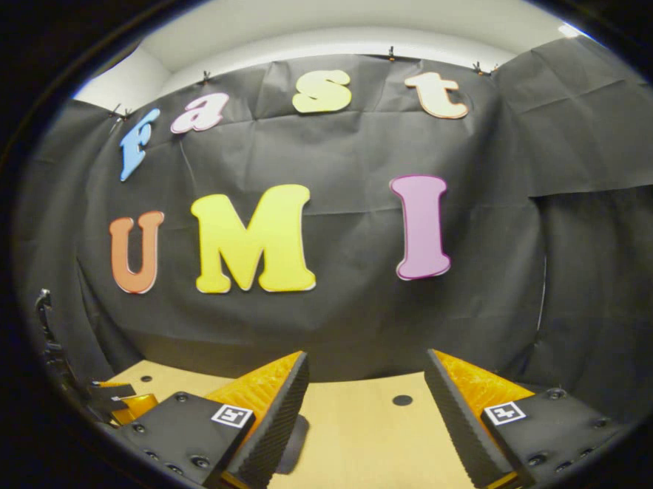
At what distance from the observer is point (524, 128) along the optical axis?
0.522m

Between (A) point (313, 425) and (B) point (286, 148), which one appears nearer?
(A) point (313, 425)

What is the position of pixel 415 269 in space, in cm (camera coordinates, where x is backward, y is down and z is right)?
(-58.8, 7.6, 23.4)

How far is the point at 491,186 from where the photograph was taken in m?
0.595

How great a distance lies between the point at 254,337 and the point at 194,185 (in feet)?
1.768

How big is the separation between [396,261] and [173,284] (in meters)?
0.671

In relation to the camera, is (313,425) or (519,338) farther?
(519,338)

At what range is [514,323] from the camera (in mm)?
549

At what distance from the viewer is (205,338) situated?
605 millimetres

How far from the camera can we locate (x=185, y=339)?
1.987 ft

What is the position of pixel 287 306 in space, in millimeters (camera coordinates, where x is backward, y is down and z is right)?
(-596, 181, -107)

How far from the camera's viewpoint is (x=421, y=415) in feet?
1.306

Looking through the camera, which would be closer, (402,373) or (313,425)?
(313,425)

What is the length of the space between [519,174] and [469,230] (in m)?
0.330

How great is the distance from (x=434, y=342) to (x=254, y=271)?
0.580 m

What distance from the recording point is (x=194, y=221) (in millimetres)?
627

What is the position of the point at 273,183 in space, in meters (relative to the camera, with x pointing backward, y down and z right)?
(-0.628, -0.192, -0.152)

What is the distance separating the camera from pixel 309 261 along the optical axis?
1.978 feet

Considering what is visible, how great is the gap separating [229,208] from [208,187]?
0.116 m

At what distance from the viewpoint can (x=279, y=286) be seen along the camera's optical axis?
599mm

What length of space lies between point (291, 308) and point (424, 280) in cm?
37.1
